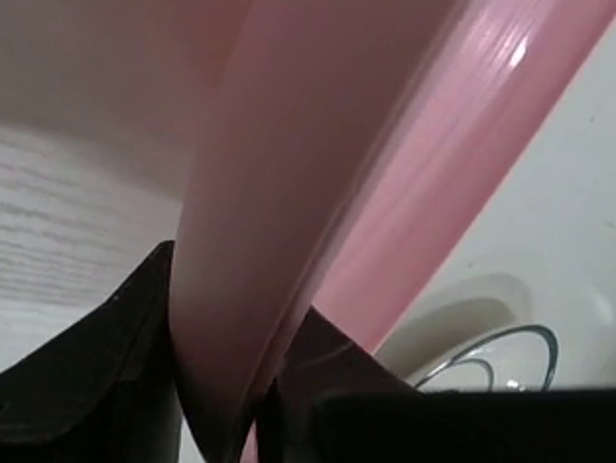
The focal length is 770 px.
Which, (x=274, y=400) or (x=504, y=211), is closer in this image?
(x=274, y=400)

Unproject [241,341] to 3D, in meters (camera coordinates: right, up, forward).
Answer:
(-0.007, -0.012, 0.084)

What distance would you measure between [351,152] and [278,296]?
18mm

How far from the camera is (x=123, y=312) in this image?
0.343 ft

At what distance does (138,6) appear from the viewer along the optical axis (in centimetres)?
13.8

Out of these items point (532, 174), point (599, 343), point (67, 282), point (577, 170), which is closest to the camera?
point (67, 282)

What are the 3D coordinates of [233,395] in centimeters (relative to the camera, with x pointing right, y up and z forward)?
(-0.9, -1.8, 8.7)

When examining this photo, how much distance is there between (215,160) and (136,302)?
34mm

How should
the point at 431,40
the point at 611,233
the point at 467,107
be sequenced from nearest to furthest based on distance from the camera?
1. the point at 431,40
2. the point at 467,107
3. the point at 611,233

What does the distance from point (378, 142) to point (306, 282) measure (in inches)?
0.66

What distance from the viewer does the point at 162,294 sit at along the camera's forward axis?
0.366 ft

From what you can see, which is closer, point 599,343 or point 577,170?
point 577,170

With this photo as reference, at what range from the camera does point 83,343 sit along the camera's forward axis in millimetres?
93

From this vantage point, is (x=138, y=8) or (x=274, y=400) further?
(x=138, y=8)

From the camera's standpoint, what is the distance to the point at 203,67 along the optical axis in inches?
6.17

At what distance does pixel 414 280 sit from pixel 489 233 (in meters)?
0.084

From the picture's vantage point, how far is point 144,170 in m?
0.163

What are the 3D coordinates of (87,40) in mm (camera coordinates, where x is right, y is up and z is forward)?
(-40, 35, 135)

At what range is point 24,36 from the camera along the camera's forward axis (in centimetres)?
12.7

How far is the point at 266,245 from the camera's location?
78 millimetres

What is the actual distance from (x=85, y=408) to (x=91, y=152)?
0.292ft

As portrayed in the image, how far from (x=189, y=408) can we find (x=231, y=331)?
1.9cm

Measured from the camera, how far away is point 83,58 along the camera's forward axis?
0.450ft
